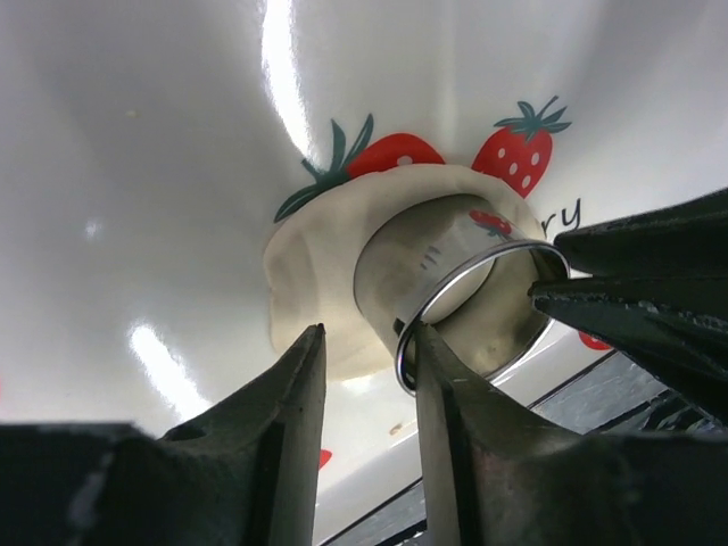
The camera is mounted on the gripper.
The actual distance between the surface at 420,300 and the surface at 555,275 is close to 4.7 cm.
The straight-line distance between the surface at 522,234 and the surface at 254,356 is 9.3 cm.
The camera is separated from the surface at 569,93 by 14.9 cm.
Measured from the camera, the surface at 522,234 is 14.6 cm away.
From where the picture was taken, the surface at 254,356 is about 16.2 cm away.
